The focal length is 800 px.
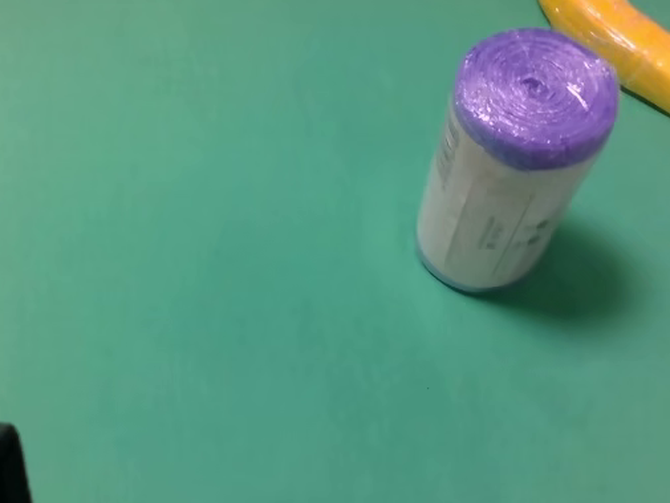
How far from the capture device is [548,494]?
34.2 cm

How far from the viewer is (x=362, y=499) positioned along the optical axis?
13.17 inches

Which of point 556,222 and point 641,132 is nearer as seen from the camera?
point 556,222

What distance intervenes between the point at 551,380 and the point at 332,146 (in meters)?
0.164

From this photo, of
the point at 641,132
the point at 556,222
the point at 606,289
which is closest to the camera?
the point at 556,222

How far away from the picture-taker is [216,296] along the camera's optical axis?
380 millimetres

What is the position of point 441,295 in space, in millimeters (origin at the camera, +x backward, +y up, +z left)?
(-389, -21, -51)

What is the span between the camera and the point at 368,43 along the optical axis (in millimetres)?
475

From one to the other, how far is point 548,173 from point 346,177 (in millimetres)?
143

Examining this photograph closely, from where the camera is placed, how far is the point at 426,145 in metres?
0.437

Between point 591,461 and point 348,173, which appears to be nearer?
point 591,461

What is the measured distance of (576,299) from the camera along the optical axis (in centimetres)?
39.3

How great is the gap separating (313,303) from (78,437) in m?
0.120

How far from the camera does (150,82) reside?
448 mm

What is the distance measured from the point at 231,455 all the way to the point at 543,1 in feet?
1.073

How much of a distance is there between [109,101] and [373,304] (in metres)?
0.185

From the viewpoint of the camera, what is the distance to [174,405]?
0.350 m

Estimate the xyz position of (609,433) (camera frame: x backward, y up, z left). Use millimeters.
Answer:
(-358, -80, -120)

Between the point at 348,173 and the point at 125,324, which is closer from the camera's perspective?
the point at 125,324

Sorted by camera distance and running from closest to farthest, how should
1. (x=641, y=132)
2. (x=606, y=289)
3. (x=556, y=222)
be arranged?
(x=556, y=222) < (x=606, y=289) < (x=641, y=132)

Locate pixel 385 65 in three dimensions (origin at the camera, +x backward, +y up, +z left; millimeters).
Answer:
(-466, 106, -29)

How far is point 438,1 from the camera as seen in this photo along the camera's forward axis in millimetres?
497

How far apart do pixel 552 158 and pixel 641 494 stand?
0.505 ft
